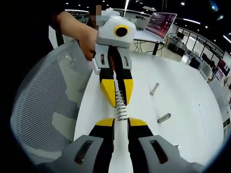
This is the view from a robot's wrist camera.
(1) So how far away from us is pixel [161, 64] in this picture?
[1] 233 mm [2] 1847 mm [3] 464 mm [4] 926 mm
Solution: 3
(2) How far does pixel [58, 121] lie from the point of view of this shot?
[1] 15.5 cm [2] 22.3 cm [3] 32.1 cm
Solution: 1
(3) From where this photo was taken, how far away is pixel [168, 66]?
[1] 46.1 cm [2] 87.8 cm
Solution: 1
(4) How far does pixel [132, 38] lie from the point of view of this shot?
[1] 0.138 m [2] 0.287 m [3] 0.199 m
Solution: 1
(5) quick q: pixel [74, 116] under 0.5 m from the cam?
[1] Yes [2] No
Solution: 1
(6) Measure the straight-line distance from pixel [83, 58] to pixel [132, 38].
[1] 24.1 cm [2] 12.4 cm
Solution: 1
